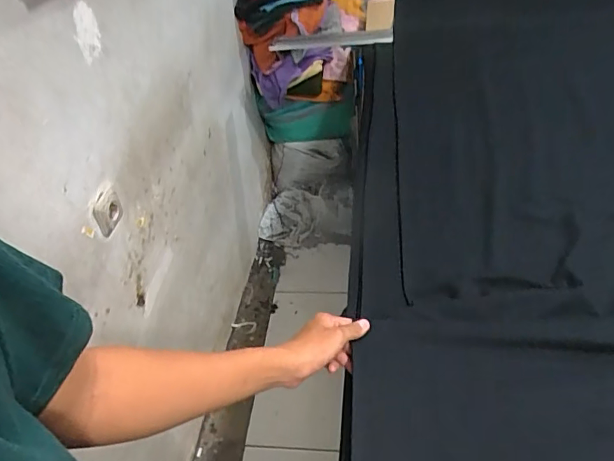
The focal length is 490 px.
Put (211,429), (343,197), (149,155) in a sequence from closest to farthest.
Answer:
1. (149,155)
2. (211,429)
3. (343,197)

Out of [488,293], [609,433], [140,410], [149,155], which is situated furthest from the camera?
[149,155]

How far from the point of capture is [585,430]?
23.89 inches

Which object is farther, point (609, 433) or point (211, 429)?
point (211, 429)

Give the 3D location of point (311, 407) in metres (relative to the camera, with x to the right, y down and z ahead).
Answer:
(0.013, 0.557, 1.536)

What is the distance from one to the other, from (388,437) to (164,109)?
854mm

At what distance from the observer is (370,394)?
2.196 ft

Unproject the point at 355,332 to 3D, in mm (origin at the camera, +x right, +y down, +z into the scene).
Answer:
(66, 141, 675)

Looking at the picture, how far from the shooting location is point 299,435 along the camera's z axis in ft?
4.966

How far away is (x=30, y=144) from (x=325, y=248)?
56.15 inches

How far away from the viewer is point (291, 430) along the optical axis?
1524 mm

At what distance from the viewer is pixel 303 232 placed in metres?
2.136

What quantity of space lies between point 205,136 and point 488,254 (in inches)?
32.44

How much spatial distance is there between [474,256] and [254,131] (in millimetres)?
1215

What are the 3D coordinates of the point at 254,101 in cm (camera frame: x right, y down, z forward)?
(-20.7, -50.9, 193.1)

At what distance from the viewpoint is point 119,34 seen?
3.164ft

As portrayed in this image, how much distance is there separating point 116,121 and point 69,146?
14.2 centimetres

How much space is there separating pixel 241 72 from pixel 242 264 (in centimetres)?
69.7

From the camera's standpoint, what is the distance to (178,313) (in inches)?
53.90

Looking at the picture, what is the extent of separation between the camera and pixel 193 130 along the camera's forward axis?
1299 millimetres

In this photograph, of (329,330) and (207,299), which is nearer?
(329,330)

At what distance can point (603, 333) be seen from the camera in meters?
0.695

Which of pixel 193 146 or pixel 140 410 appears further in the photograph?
pixel 193 146
